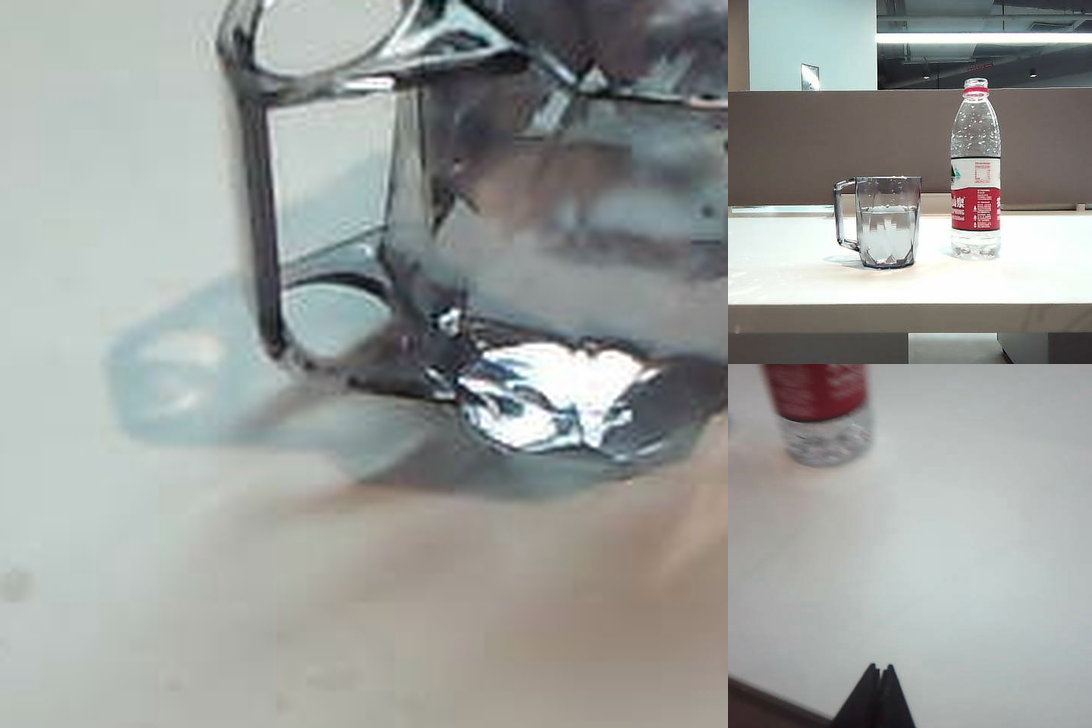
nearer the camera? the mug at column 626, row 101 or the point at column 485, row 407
The mug at column 626, row 101.

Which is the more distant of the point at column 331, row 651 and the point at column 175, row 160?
The point at column 175, row 160.

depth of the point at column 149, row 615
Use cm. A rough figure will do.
29 centimetres.

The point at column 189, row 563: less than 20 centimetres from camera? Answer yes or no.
No.

